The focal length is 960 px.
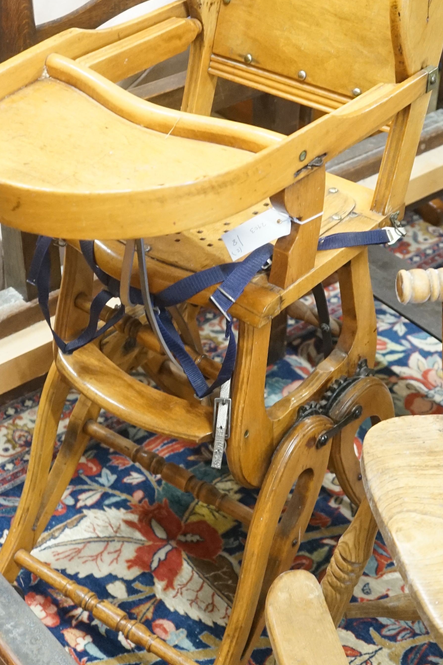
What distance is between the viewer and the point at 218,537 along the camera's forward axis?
175 cm

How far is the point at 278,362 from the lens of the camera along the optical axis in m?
2.14

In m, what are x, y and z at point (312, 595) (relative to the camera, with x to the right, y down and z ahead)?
(0.11, 0.32, 1.19)

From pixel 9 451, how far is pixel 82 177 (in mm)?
979

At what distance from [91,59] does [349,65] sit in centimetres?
37

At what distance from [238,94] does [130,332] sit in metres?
0.64

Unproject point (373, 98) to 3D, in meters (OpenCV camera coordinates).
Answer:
(0.20, -0.31, 1.25)

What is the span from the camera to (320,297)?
1.60 meters

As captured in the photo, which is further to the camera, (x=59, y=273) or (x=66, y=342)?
(x=59, y=273)

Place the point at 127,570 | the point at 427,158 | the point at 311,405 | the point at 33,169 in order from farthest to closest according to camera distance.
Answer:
the point at 427,158
the point at 127,570
the point at 311,405
the point at 33,169

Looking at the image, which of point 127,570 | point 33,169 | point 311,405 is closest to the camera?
point 33,169

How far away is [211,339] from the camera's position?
2.18 m

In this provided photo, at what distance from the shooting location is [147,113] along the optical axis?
1.15 metres

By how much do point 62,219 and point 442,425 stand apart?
580 millimetres

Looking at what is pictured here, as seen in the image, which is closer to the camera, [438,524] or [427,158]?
[438,524]

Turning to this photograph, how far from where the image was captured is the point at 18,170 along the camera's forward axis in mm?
1058

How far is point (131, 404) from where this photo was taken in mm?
1325

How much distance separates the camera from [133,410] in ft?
4.30

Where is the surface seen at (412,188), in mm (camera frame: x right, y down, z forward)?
(429, -323, 2147)

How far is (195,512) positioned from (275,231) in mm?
766

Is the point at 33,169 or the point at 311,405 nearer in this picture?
the point at 33,169

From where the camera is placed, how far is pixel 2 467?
1.86 metres

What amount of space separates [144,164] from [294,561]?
0.90 m
